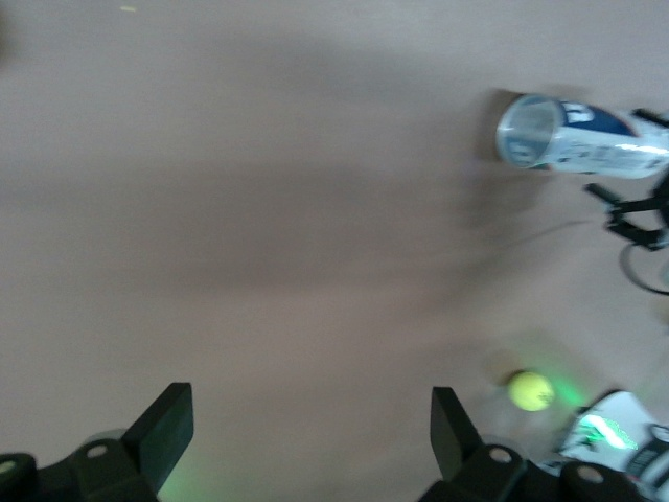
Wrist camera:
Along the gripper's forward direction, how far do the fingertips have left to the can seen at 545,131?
9.9 in
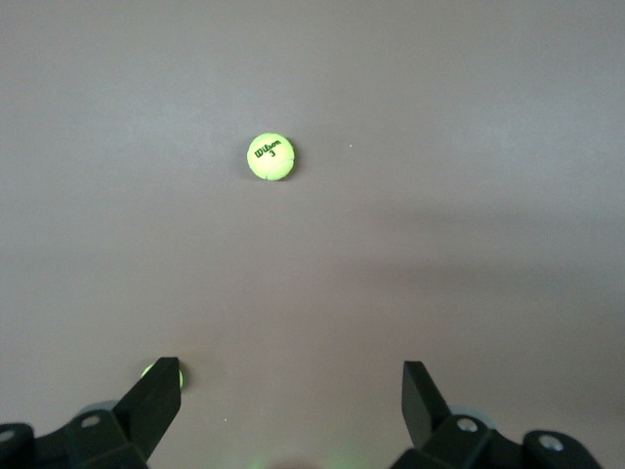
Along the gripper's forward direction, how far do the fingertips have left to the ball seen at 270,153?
15.3 in
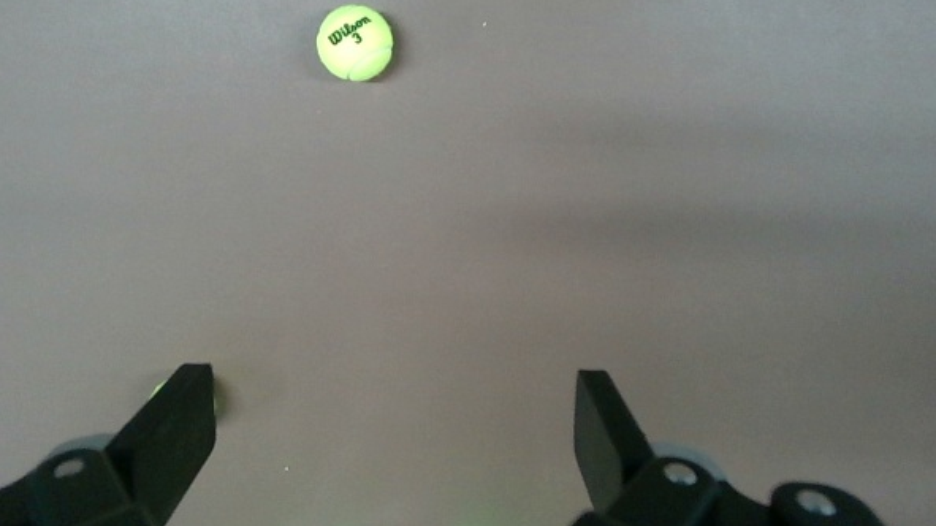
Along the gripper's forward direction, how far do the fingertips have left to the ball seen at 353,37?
15.4 in
